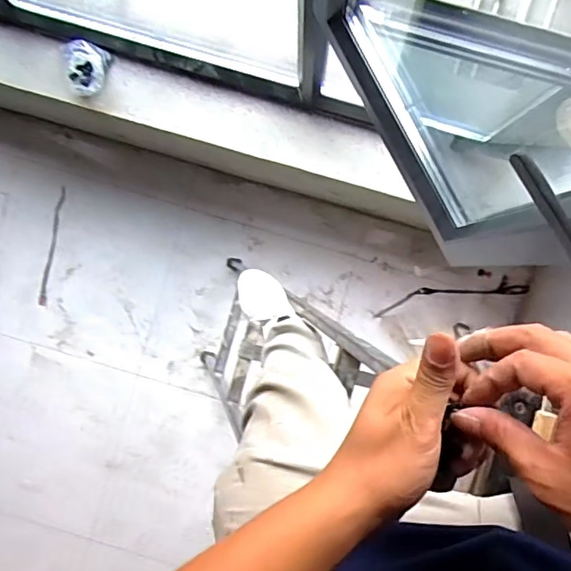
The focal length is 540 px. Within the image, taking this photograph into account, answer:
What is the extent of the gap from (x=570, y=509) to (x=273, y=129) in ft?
5.649

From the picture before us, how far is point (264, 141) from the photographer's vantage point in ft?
6.123

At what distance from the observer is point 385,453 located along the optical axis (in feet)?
1.017

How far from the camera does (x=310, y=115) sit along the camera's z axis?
1817 millimetres

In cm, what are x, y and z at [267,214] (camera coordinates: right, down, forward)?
(-8.3, -33.0, 247.8)

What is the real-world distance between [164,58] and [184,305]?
41.70 inches

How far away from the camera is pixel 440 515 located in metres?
0.436

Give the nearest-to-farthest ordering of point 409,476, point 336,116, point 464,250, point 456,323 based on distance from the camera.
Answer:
point 409,476 < point 464,250 < point 336,116 < point 456,323

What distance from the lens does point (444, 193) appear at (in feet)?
3.458

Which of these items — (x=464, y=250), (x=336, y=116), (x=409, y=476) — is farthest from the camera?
(x=336, y=116)

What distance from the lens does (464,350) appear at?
34.4cm

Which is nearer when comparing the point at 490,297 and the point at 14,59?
the point at 14,59

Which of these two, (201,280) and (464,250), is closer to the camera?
(464,250)

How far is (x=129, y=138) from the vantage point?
2.537 m

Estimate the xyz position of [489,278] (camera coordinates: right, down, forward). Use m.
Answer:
(0.916, -0.030, 2.407)

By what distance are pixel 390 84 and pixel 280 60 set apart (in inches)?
40.21

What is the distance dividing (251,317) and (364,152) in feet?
2.894

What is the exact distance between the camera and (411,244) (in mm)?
2378

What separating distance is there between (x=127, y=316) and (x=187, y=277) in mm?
319

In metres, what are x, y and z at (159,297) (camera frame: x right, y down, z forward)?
(-0.574, 0.053, 2.432)

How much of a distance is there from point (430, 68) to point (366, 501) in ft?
5.743

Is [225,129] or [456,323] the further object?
[456,323]

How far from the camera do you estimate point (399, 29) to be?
1111 mm
